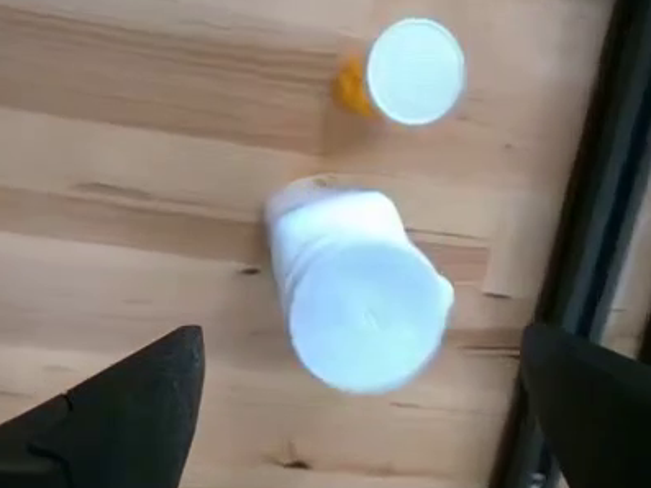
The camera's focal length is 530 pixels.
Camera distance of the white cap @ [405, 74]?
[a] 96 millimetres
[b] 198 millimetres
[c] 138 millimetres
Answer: c
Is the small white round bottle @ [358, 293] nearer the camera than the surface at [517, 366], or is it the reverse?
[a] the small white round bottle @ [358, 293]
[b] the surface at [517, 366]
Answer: a
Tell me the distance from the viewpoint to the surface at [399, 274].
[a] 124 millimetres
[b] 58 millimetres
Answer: a
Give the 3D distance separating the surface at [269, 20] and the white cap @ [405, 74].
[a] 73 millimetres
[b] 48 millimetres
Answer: a
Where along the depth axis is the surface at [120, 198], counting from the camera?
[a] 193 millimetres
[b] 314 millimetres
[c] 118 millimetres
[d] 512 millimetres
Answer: a
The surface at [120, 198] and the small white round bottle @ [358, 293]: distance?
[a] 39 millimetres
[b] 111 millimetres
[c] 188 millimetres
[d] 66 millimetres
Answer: b
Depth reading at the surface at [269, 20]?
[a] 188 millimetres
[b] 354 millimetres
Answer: a
